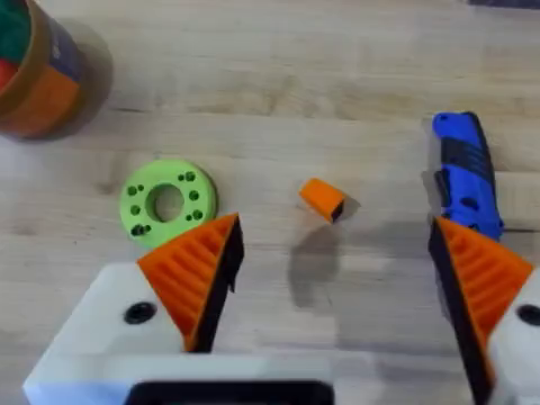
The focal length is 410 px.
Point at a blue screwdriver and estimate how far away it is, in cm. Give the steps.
Location: (466, 174)
Endpoints: (435, 182), (494, 172)
Size in pixels = √((494 - 435)² + (182 - 172)²) = 60 px
Actual size ≈ 5.3 cm
Distance from the camera = focal length × actual size / size in pixels = 410 × 5.3 / 60 = 36.2 cm
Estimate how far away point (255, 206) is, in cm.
41.3
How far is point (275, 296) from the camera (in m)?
0.400
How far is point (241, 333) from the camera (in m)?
0.396
